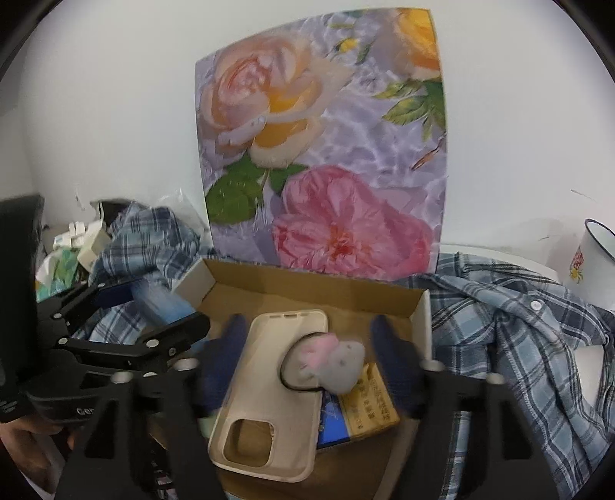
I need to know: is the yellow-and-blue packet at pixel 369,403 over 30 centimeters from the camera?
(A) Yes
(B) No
B

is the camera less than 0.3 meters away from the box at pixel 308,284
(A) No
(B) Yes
B

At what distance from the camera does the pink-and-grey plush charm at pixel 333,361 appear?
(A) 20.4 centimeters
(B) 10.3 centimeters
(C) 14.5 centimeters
C

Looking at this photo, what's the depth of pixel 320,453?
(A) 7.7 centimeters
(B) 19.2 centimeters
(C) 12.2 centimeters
C

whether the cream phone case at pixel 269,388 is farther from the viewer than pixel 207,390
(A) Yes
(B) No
A

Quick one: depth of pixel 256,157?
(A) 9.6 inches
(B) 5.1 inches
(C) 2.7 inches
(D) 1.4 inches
A

